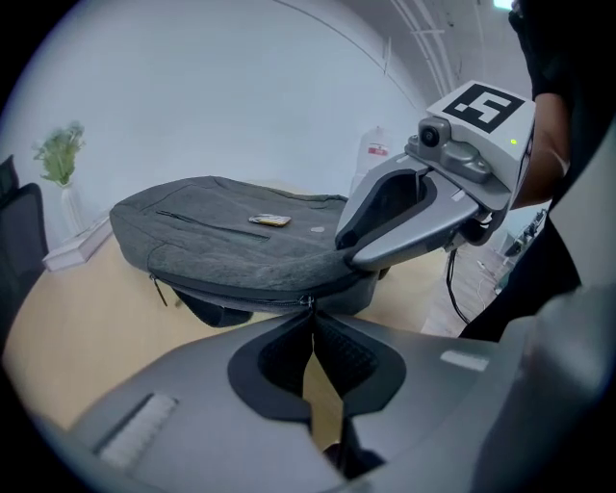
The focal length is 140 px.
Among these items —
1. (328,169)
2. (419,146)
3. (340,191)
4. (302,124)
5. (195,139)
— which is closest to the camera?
(419,146)

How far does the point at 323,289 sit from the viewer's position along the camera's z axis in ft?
0.37

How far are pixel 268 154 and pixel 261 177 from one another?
0.16m

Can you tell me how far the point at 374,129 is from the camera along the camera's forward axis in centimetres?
114.6

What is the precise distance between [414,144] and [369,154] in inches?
58.80

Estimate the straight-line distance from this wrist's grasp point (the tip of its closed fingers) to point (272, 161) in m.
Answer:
1.01

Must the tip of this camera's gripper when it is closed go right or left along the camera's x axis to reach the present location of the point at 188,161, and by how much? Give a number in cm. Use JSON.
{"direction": "left", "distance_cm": 66.2}

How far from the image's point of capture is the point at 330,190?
1.33 m

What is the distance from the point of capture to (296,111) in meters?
0.79

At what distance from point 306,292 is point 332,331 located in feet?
0.12

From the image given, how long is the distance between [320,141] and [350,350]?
128.5 centimetres

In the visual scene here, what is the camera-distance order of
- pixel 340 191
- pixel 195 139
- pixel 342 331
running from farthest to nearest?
pixel 340 191 → pixel 195 139 → pixel 342 331

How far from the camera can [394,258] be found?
3.49 inches

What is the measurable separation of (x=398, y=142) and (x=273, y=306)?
1.68 meters

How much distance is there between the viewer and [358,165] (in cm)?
136.4

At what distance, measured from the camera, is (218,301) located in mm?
109

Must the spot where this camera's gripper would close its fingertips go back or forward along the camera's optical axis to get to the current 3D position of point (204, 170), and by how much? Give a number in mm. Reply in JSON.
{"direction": "forward", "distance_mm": 551}

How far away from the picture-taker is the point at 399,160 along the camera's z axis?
117mm

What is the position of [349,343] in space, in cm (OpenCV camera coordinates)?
(2.1, 5.2, 6.5)

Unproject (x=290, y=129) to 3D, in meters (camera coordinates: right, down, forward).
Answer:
(-0.135, -0.772, 0.831)

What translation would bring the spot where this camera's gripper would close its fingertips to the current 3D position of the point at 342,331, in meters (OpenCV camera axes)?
(0.010, -0.005, -0.038)

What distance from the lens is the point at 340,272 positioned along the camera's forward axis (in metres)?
0.12

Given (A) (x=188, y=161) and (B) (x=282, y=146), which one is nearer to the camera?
(A) (x=188, y=161)

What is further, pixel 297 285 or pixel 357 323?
pixel 297 285

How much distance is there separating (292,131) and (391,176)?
1.03 meters

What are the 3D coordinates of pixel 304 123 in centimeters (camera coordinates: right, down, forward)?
(-4.0, -85.5, 86.4)

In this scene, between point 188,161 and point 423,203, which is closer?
point 423,203
